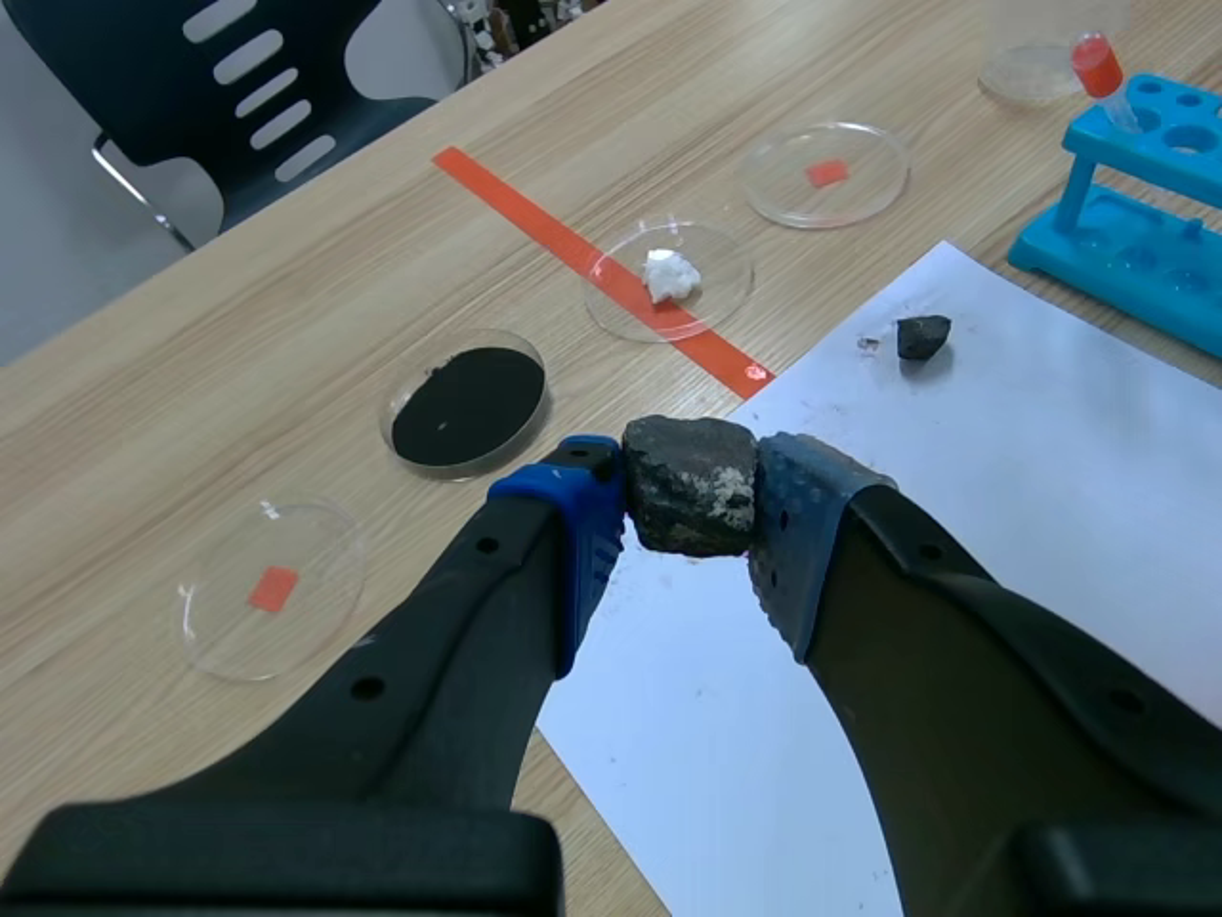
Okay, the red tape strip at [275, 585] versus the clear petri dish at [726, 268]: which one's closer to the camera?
the red tape strip
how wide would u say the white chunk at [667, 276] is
around 0.027m
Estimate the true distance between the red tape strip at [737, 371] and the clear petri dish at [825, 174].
around 0.153m
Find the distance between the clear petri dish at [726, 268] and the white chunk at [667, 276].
around 0.037m
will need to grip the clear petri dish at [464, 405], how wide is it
around 0.089m
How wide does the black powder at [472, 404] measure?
around 0.080m
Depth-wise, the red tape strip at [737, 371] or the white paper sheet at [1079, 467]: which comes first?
the white paper sheet
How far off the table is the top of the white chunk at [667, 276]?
around 0.015m
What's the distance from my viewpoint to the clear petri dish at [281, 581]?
around 0.349m
